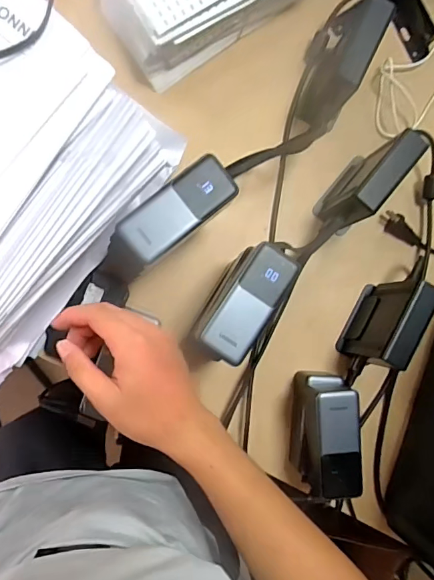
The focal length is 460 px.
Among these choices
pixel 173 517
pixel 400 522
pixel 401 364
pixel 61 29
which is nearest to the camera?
pixel 61 29

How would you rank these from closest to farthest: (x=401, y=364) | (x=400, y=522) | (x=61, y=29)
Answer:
(x=61, y=29) < (x=401, y=364) < (x=400, y=522)

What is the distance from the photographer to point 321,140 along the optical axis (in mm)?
663

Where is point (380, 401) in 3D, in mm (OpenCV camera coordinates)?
(235, 163, 660)

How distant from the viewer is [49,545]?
14.35 inches

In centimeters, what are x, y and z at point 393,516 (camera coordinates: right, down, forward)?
(24.7, 31.8, 63.1)

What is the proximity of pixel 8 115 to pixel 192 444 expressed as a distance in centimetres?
29.8

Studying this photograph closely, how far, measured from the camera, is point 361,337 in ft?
2.026

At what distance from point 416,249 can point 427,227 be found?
0.034 m

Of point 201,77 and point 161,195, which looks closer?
point 161,195

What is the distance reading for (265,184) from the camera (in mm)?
652

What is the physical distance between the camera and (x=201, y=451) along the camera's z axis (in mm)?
352

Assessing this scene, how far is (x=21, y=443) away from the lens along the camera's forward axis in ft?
1.903

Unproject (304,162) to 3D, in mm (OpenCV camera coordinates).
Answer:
(121, -175, 658)

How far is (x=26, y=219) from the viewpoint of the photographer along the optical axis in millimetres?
394

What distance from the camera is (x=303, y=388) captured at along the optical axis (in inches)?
23.90

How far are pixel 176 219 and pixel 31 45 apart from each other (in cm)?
19.1

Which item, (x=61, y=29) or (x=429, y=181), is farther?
(x=429, y=181)

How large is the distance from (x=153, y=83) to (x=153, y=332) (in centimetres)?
40.5

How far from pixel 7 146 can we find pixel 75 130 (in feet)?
0.182

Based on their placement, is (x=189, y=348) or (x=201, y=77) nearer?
(x=189, y=348)

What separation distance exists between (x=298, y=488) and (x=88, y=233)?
17.58 inches

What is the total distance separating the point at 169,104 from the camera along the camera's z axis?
62.8cm
